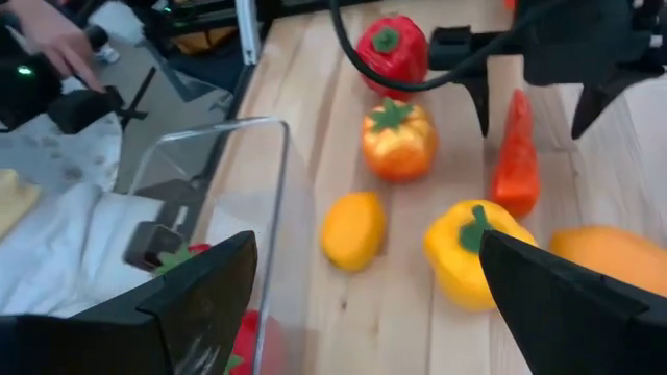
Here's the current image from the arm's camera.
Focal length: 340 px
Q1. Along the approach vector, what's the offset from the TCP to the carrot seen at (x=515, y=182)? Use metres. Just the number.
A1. 0.167

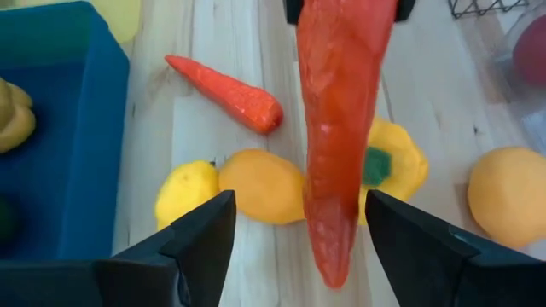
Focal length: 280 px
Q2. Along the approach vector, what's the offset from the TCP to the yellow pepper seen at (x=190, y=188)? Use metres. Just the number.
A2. 0.103

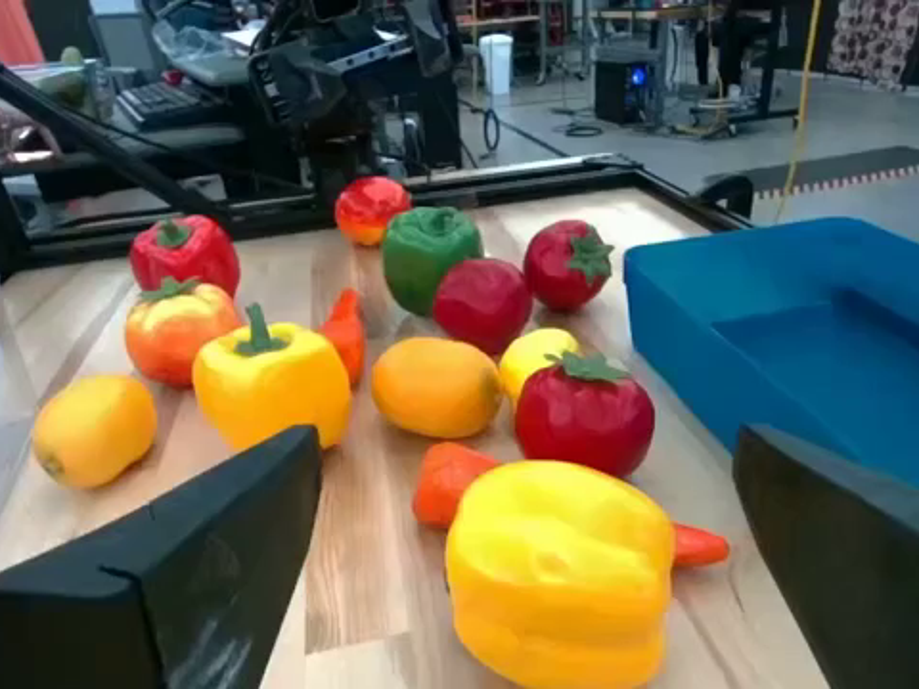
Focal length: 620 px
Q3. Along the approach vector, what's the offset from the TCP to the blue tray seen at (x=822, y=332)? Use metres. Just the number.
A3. 0.320

